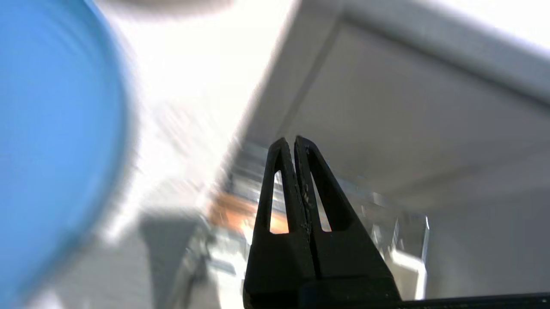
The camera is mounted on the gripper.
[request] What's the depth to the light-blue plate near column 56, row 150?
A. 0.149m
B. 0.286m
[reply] A
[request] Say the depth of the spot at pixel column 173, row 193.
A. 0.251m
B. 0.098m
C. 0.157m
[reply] C
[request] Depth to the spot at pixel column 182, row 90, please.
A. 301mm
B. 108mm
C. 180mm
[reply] C
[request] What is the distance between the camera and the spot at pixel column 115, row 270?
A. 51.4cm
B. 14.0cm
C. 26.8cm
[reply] B
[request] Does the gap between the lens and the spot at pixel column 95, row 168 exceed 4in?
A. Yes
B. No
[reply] A
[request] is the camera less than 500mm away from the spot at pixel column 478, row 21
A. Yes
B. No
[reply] A
